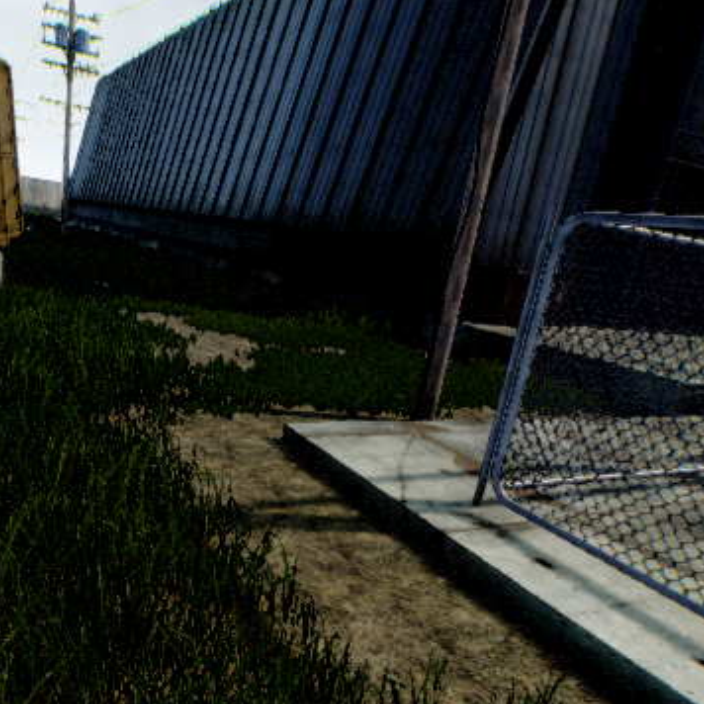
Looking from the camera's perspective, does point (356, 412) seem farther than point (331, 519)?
Yes

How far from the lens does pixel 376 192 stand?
17667 millimetres

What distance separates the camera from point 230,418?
659cm

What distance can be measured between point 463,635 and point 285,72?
2356 cm

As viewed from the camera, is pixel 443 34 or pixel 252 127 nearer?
pixel 443 34

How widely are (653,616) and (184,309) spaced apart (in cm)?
1111

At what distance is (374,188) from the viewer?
17.8 meters

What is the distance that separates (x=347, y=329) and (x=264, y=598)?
10.7 metres

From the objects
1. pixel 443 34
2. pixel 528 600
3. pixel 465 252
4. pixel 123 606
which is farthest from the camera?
pixel 443 34

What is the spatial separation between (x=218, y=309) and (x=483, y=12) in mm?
9248

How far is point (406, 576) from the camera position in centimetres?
399

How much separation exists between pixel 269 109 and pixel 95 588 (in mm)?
23912

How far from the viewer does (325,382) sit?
28.3 ft

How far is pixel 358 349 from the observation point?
12.1 meters

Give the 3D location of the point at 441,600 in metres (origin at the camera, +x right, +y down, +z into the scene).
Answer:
(0.54, 1.52, 3.79)

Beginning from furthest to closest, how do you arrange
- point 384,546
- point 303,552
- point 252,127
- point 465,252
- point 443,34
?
point 252,127
point 443,34
point 465,252
point 384,546
point 303,552

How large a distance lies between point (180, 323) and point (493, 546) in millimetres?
9373

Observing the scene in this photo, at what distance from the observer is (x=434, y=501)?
4906 millimetres

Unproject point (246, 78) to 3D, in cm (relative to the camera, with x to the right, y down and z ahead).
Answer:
(-449, -1091, 2707)

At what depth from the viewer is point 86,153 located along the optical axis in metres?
50.5

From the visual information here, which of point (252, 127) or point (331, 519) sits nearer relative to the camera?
point (331, 519)

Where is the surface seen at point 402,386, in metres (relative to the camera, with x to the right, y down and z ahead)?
(0.66, 0.54, 9.09)

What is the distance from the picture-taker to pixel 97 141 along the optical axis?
47845 mm
